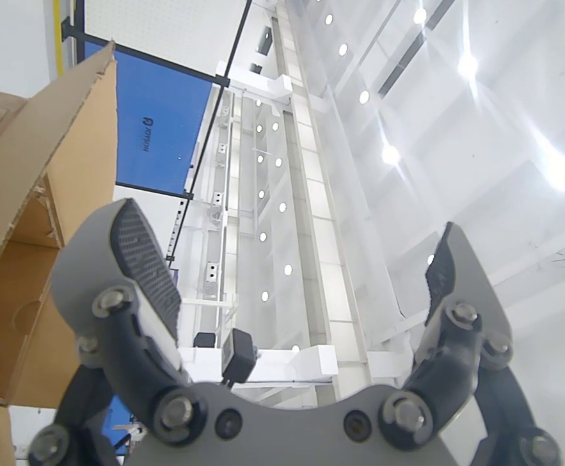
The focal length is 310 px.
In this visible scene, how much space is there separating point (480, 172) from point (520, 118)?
0.800 m

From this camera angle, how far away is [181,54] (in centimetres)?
218.7

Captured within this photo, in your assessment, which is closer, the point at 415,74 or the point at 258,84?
the point at 415,74

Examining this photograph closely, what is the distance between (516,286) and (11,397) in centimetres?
460.1

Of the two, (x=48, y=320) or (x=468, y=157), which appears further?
(x=468, y=157)

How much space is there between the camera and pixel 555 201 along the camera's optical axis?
3.203 meters

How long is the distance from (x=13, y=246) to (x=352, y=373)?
5227 millimetres

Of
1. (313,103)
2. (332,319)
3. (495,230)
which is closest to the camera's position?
(495,230)

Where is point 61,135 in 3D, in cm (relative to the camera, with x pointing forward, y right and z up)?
(18.1, -13.5, 5.9)

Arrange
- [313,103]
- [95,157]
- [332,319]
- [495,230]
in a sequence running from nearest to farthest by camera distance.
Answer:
[95,157]
[495,230]
[332,319]
[313,103]

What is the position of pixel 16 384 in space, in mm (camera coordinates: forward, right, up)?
(404, -349, -199)

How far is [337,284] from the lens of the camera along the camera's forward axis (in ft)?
17.828

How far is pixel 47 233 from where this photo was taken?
0.454 m

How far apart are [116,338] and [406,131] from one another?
556.4 cm

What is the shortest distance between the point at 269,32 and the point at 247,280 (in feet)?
21.169

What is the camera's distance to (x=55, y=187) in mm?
392

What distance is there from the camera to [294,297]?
611.9cm

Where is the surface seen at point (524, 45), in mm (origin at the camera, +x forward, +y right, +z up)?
(3339, 2968, 2290)

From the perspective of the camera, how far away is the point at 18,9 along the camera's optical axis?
144.6 cm

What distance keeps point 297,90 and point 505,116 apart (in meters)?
4.514

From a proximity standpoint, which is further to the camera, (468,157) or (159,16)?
(468,157)

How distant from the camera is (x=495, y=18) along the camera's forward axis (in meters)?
3.607

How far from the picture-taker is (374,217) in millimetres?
5400
